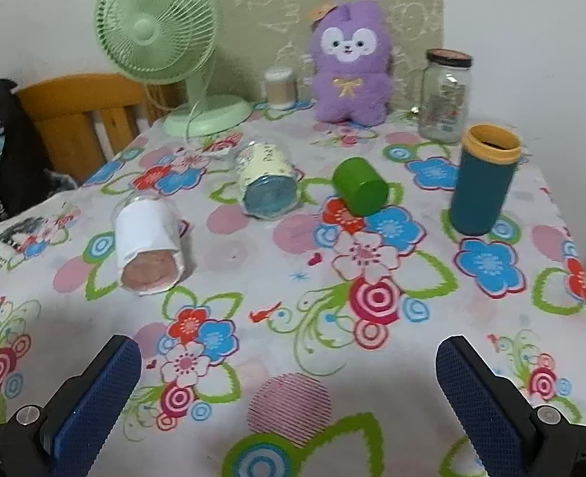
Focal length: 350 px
Q: Work out which of the point at column 390, row 306 and the point at column 389, row 240 is closer to the camera.
A: Pretty sure it's the point at column 390, row 306.
Q: The point at column 390, row 306 is how far from the point at column 137, row 244?
A: My estimate is 8.9 inches.
Q: how far the point at column 389, row 240 from the point at column 152, row 233
A: Close to 9.1 inches.
Q: Estimate the depth separation of the point at column 137, row 244 relative to the point at column 368, row 439.
A: 3.2 inches behind.
Q: Can you tell how far the point at column 152, row 233 is from the camera?
A: 11.8 inches or so.
Q: I'd like the distance from the camera to the point at column 444, row 398.
A: About 8.7 inches.
Q: Depth of the point at column 499, row 148 from the viewer?
A: Looks like 11.8 inches.
